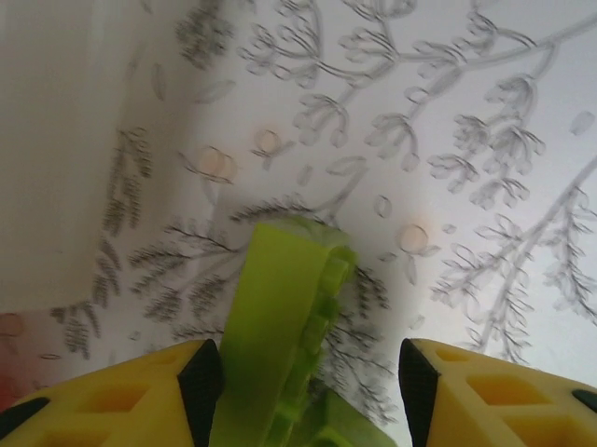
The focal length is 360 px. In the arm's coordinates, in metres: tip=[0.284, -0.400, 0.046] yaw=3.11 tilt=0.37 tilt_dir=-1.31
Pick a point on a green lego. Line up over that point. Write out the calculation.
Green lego: at (280, 308)
Where the gripper would land: (308, 356)
Error right in the picture ≈ -0.006 m
Error up in the picture ≈ 0.014 m
Picture right, in the arm's axes = (cos(yaw), sin(yaw)) = (cos(3.11), sin(3.11)) = (-1.000, 0.032)
Picture up, in the arm's axes = (-sin(yaw), cos(yaw)) = (-0.032, -1.000)
Move = error right × picture right + error up × picture up = -0.006 × (-1.000, 0.032) + 0.014 × (-0.032, -1.000) = (0.006, -0.014) m
Goal = tip + move = (0.284, -0.400) + (0.006, -0.014) = (0.290, -0.414) m
Length of the move = √(0.006² + (-0.014)²) = 0.015 m
Lined up already (within 0.02 m)? 0.015 < 0.02, so yes
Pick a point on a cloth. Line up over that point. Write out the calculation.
Cloth: at (466, 141)
Where the gripper would land: (308, 356)
Error right in the picture ≈ 0.046 m
Error up in the picture ≈ 0.057 m
Picture right, in the arm's axes = (cos(yaw), sin(yaw)) = (cos(3.11), sin(3.11)) = (-1.000, 0.032)
Picture up, in the arm's axes = (-sin(yaw), cos(yaw)) = (-0.032, -1.000)
Move = error right × picture right + error up × picture up = 0.046 × (-1.000, 0.032) + 0.057 × (-0.032, -1.000) = (-0.048, -0.056) m
Goal = tip + move = (0.284, -0.400) + (-0.048, -0.056) = (0.236, -0.456) m
Length of the move = √((-0.048)² + (-0.056)²) = 0.074 m
Lined up already (within 0.02 m)? 0.074 ≥ 0.02, so no
